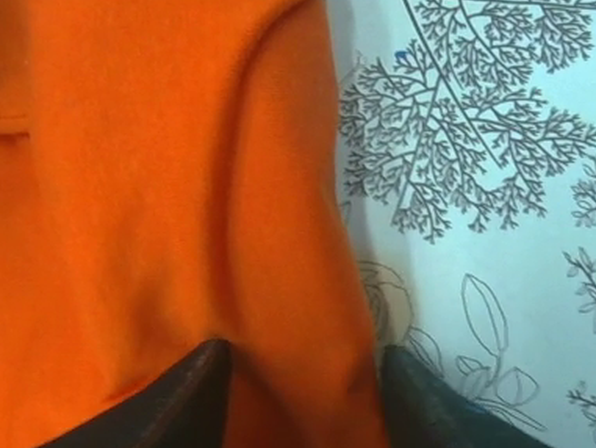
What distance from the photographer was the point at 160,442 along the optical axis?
0.282ft

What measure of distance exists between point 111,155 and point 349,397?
0.08m

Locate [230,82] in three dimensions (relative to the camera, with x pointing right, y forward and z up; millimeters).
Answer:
(-14, 135, 30)

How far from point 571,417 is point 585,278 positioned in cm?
3.3

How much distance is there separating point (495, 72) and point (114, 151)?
0.294ft

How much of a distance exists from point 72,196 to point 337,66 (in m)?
0.07

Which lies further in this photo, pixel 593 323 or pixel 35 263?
pixel 35 263

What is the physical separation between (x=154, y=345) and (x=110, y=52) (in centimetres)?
6.6

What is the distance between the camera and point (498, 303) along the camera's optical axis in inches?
5.71

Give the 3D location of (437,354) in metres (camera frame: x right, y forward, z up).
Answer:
(0.034, 0.148, -0.032)

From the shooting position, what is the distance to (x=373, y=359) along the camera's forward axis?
0.15 m

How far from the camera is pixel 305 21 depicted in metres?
0.14

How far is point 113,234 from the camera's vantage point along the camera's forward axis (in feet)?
0.46

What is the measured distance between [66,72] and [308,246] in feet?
0.21

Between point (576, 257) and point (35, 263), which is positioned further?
point (35, 263)

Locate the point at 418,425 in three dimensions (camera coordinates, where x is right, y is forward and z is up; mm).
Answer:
(21, 102, -34)

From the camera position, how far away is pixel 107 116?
0.455ft

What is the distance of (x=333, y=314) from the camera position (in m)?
0.14

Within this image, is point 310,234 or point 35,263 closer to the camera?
point 310,234

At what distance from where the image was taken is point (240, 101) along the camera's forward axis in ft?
0.45

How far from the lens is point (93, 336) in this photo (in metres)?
0.14
